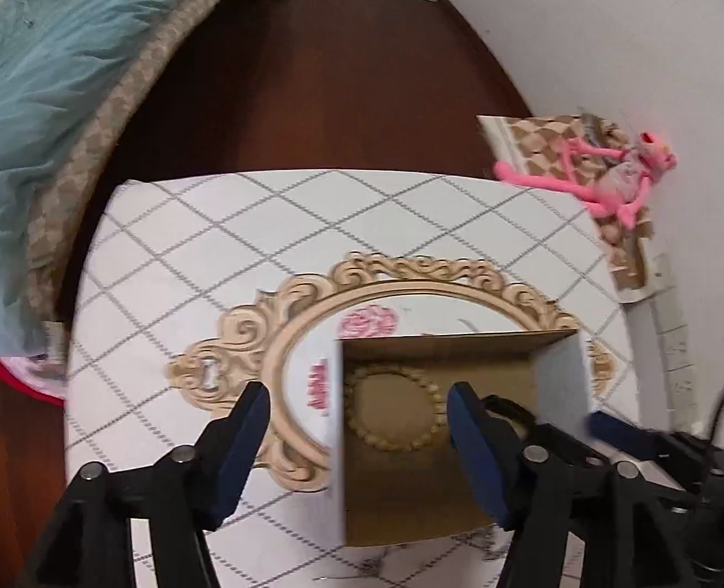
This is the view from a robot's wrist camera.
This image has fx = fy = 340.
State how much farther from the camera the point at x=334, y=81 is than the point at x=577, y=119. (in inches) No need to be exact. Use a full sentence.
With the point at x=577, y=119 set to zero depth, the point at x=334, y=81 sits at 14 inches.

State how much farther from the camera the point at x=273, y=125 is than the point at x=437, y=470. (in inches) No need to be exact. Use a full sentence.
With the point at x=437, y=470 set to zero depth, the point at x=273, y=125 sits at 27 inches.

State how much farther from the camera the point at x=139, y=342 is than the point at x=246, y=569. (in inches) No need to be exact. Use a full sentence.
With the point at x=246, y=569 set to zero depth, the point at x=139, y=342 sits at 2 inches.

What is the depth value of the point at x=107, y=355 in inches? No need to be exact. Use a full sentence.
The depth of the point at x=107, y=355 is 9 inches.

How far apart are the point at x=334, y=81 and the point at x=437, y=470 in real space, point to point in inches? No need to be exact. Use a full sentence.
The distance separating the point at x=334, y=81 and the point at x=437, y=470 is roughly 48 inches.

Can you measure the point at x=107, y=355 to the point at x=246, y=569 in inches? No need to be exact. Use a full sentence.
The actual distance between the point at x=107, y=355 and the point at x=246, y=569 is close to 8 inches.

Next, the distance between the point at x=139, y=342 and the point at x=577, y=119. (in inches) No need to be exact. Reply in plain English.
Straight-line distance, the point at x=139, y=342 to the point at x=577, y=119: 40 inches.

